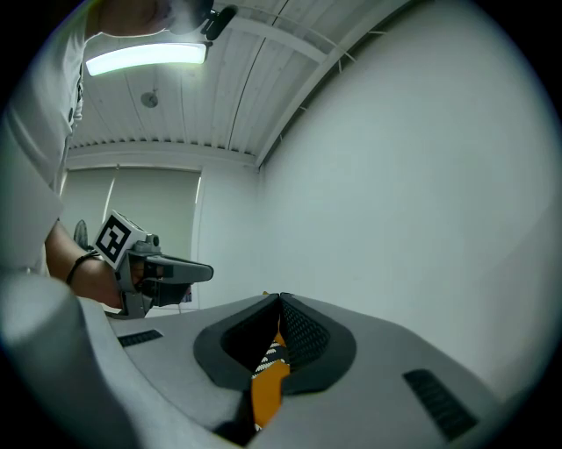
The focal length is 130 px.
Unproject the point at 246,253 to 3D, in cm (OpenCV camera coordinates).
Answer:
(-57.4, 43.6, 215.6)

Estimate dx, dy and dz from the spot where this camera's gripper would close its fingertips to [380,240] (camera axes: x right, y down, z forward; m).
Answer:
(0.516, 0.017, 0.477)

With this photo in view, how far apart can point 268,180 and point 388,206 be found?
6.287ft

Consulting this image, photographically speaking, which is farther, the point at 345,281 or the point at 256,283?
the point at 256,283

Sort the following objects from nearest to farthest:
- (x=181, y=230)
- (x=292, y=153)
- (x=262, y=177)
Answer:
(x=292, y=153) < (x=181, y=230) < (x=262, y=177)

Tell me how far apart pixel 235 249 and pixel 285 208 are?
1140mm

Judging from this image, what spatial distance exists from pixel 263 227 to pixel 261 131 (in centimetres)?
156.8

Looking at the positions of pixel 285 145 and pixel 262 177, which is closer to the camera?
pixel 285 145

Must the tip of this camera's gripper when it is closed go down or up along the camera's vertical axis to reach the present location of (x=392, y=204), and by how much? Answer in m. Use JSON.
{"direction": "up", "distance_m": 0.163}

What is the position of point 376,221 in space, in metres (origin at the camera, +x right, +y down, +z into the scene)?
(0.505, -0.029, 0.615)

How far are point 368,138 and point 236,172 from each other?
2.249 m

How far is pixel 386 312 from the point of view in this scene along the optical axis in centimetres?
47.9

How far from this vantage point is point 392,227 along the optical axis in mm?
536

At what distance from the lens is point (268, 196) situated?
208.9 cm

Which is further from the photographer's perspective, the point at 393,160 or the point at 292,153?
the point at 292,153

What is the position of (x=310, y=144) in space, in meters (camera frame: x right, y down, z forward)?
(0.300, -0.840, 1.203)

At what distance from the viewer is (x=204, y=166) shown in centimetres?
210.2

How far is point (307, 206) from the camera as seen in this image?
1171 millimetres

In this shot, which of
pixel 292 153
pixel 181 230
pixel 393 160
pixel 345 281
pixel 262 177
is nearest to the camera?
pixel 393 160

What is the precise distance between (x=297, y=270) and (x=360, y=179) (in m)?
0.916

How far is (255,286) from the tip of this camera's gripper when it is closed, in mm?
2263

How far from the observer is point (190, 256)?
1.786 meters

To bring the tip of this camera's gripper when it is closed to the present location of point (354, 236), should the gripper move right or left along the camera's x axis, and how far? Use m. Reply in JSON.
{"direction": "right", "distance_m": 0.445}

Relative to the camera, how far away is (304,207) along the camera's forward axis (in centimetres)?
121.5

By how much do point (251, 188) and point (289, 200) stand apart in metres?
1.227

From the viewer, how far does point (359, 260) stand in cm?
68.2

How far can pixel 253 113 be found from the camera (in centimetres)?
151.1
